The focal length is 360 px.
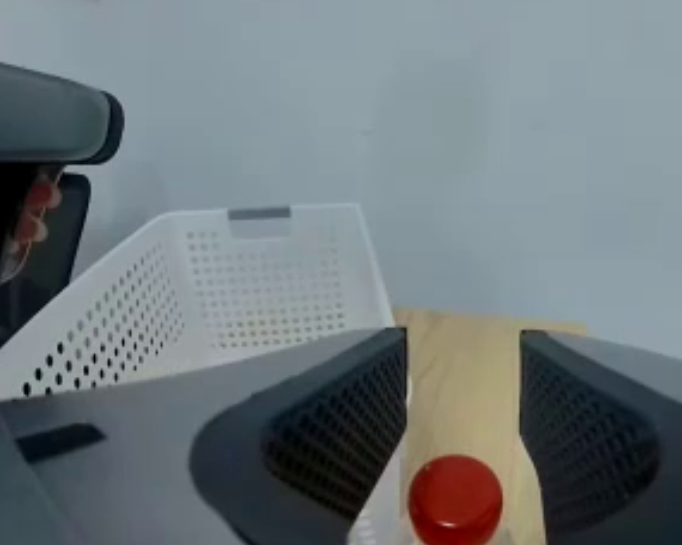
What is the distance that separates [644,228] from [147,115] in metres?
1.56

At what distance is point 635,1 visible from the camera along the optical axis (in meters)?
0.43

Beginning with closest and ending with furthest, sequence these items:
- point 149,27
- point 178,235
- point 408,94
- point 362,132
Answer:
1. point 178,235
2. point 408,94
3. point 362,132
4. point 149,27

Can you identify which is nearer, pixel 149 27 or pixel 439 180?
pixel 439 180

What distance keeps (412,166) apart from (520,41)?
0.39 meters

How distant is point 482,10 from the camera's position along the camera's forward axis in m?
0.60

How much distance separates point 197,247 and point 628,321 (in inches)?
37.64

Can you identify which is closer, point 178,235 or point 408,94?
point 178,235

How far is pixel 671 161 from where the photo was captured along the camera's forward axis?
55.2 centimetres

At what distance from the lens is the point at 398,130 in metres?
0.81

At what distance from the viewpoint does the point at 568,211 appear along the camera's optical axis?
0.71m

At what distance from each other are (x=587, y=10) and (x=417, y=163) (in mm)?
539

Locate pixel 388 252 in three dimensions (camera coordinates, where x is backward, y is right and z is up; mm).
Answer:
(-973, 123, 51)

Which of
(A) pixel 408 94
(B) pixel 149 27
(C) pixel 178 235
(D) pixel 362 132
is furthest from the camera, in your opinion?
(B) pixel 149 27

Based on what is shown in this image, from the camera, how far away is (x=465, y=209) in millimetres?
826

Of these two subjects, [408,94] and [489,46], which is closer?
[489,46]

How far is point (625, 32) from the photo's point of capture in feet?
1.56

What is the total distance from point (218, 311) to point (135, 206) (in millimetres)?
1115

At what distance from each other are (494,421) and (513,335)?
15.1cm

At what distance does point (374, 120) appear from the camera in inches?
32.76

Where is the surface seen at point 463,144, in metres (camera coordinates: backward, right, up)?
(-0.759, 0.270, 0.285)

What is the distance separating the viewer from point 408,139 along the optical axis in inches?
32.08

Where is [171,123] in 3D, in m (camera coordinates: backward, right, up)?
(-1.160, -0.587, 0.449)
